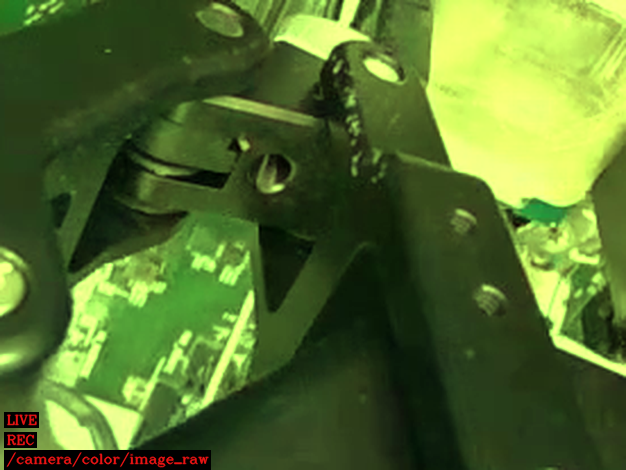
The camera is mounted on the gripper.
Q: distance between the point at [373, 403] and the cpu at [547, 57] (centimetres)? 8.3 cm
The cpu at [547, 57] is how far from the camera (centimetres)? 13.8 cm
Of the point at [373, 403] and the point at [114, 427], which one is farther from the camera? the point at [114, 427]
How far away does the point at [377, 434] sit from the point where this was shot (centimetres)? 7.1 cm
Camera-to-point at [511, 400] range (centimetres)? 7.0 cm
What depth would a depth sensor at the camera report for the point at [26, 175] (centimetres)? 7.6 cm
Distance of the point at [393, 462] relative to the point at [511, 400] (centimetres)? 1.0 cm
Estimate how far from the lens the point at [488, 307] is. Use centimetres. 8.0 cm
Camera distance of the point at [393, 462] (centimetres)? 7.0 cm
